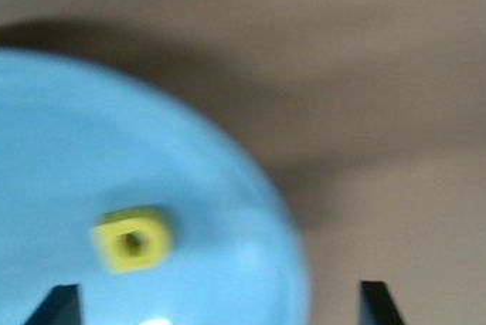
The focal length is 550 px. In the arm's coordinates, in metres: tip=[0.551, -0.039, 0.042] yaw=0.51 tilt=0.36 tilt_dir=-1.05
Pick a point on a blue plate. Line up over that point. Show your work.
Blue plate: pixel (240, 215)
Spot straight below the gripper: (227, 213)
Error right in the image: about 0.005 m
Error up in the image: about -0.002 m
Image right, in the arm's axes = (cos(yaw), sin(yaw)) = (cos(0.51), sin(0.51)) = (0.873, 0.488)
Image up, in the arm's axes = (-sin(yaw), cos(yaw)) = (-0.488, 0.873)
Move = error right * image right + error up * image up = 0.005 * (0.873, 0.488) + (-0.002) * (-0.488, 0.873) = (0.005, 0.001) m
Target = tip + move = (0.551, -0.039) + (0.005, 0.001) = (0.556, -0.038) m
Length of the move = sqrt(0.005^2 + 0.001^2) = 0.005 m
Already lined up (within 0.02 m)? 0.005 < 0.02, so yes
